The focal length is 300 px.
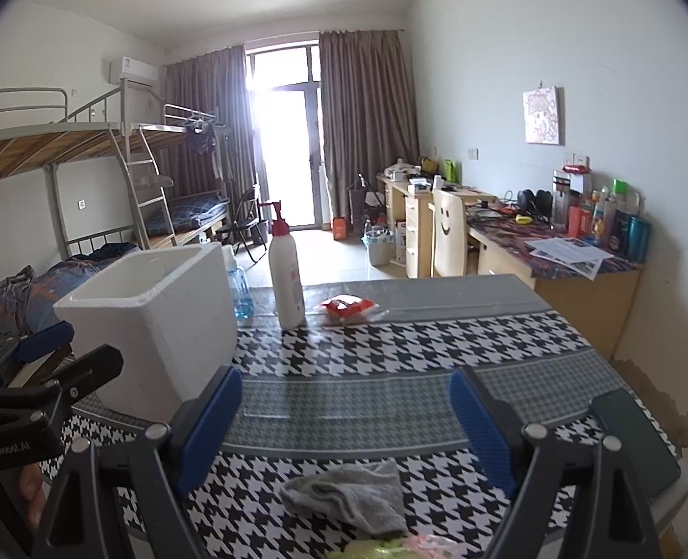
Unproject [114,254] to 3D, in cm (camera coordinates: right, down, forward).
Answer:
(-152.9, -18.4, 157.8)

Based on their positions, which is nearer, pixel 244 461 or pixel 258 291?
pixel 244 461

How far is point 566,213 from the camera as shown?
36.31 inches

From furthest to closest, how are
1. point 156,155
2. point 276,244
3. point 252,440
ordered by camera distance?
1. point 156,155
2. point 276,244
3. point 252,440

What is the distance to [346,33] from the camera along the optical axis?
2883mm

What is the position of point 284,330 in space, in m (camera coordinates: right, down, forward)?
(-0.093, 0.079, 0.459)

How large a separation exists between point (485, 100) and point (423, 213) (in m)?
0.966

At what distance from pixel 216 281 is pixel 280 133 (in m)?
3.779

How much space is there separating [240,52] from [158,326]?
420.0cm

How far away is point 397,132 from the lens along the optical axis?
343.8 centimetres

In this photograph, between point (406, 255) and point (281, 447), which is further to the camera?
point (406, 255)

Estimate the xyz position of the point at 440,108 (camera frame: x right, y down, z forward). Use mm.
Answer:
(937, -1682, 2499)

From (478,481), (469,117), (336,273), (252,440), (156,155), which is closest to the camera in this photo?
(478,481)

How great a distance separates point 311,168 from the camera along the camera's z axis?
3.713 meters

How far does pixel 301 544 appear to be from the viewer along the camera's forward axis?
0.163 m

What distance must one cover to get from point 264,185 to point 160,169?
1.489 m

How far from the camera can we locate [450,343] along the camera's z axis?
0.399 meters

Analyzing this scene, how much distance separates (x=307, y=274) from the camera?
2633 mm

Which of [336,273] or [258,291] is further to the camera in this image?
[336,273]

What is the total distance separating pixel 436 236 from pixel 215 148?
2809 mm

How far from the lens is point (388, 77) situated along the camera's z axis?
10.311ft

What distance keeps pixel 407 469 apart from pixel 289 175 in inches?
154.62

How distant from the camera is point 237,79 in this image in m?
3.065
